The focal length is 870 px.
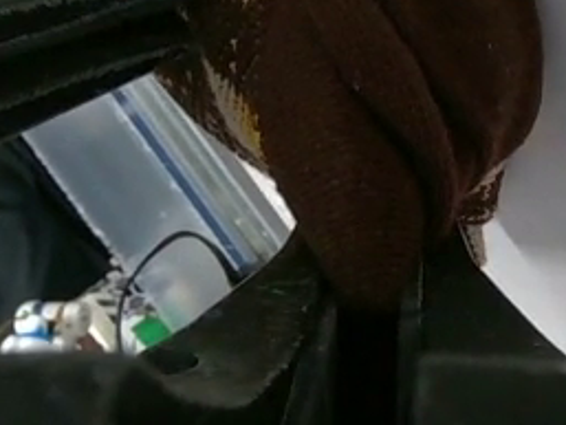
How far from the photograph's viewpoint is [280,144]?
119 millimetres

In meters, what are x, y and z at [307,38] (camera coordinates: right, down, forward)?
(0.003, -0.024, 0.119)

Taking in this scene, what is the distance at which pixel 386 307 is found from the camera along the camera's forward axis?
101 millimetres

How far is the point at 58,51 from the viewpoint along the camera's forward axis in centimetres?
12.9

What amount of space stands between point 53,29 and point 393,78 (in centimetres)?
4.6

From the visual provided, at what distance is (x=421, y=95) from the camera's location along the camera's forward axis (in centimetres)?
11.3

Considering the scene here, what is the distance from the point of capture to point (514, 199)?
0.167 metres

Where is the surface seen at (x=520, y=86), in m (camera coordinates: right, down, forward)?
(0.035, -0.018, 0.124)

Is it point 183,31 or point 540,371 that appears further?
point 183,31

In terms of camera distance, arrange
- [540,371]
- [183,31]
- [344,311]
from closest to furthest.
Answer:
[540,371]
[344,311]
[183,31]

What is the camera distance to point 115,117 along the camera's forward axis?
42.4 centimetres

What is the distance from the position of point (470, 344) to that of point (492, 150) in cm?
5.1

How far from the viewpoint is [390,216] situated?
111 millimetres

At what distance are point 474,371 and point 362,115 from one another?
3.28 inches

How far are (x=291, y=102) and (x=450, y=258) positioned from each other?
3.1 centimetres

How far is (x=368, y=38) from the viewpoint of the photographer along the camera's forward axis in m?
0.113

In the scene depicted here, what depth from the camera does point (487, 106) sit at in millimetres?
120

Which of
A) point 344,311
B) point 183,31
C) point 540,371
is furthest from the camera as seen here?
point 183,31

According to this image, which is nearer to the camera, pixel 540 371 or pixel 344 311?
pixel 540 371

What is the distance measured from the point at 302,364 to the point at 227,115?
65 millimetres

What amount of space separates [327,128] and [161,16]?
3.5cm

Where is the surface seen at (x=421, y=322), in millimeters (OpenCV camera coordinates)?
(14, 11, 87)

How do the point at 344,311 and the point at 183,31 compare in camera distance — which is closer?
the point at 344,311
